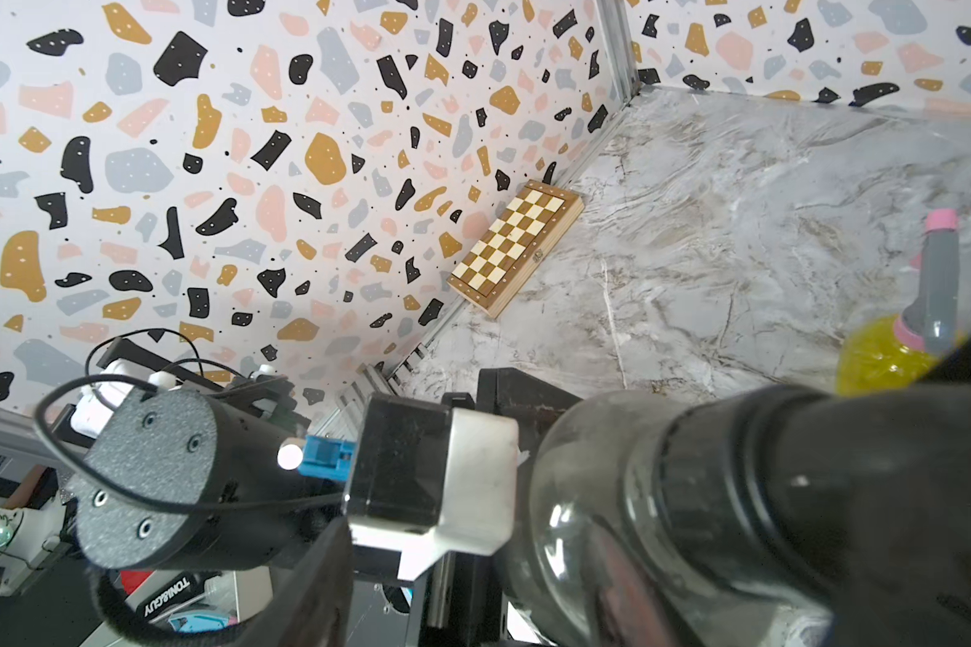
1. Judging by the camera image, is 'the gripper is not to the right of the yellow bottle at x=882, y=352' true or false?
true
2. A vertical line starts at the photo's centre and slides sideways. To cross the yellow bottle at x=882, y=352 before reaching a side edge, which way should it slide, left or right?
right
